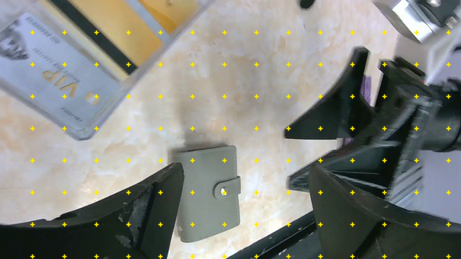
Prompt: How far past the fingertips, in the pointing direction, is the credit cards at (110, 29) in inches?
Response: 5.6 inches.

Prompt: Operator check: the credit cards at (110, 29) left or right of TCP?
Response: Left.

